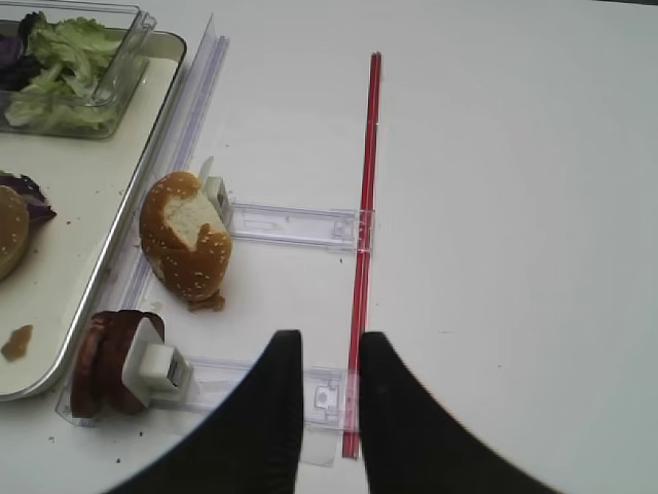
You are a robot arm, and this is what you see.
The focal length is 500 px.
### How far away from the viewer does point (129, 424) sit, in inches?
12.4 inches

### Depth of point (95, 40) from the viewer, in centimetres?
48.1 centimetres

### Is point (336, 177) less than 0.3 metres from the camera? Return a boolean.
false

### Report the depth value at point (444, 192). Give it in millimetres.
431 millimetres

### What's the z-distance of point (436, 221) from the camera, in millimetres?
413 millimetres

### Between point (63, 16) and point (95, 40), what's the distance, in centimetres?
4.4 centimetres

